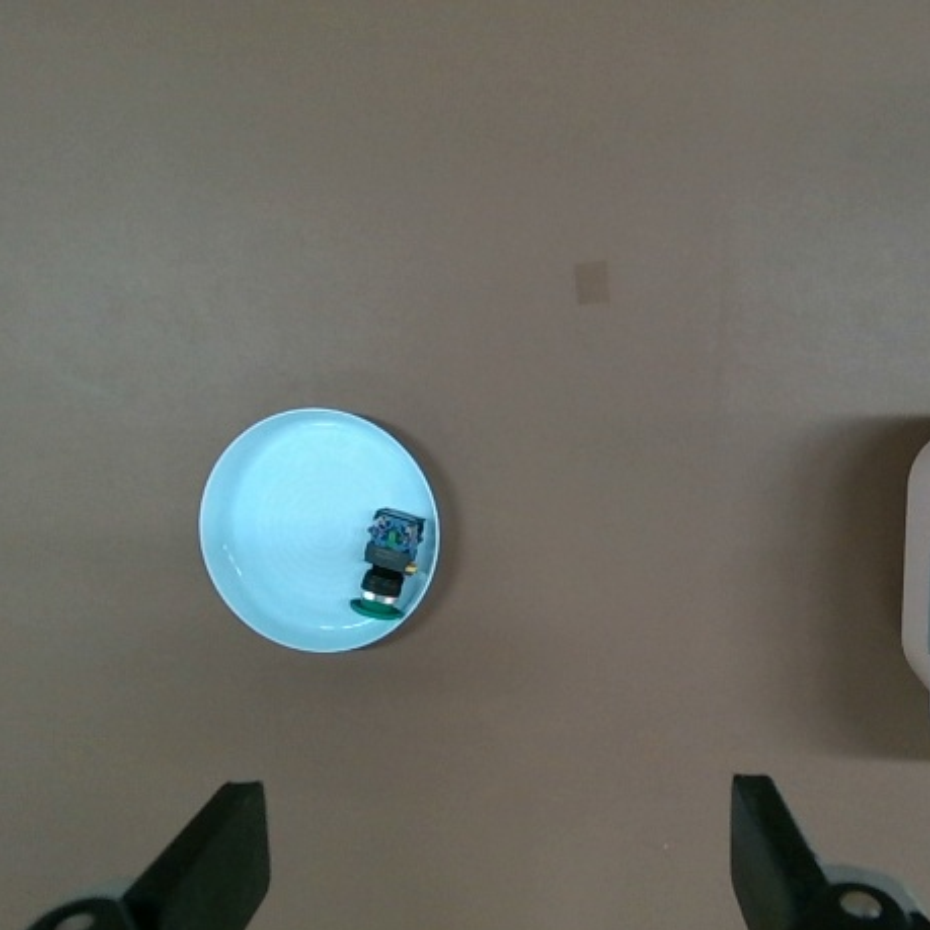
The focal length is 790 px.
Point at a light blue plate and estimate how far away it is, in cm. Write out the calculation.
Pixel: (292, 497)
Edges: (320, 410), (320, 651)
Size in pixels = 651 - 410 = 241 px
True size: about 18.3 cm
Depth = focal length * true size / size in pixels = 790 * 18.3 / 241 = 60.0 cm
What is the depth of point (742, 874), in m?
0.141
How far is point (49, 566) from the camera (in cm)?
62.5
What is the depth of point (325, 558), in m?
0.603
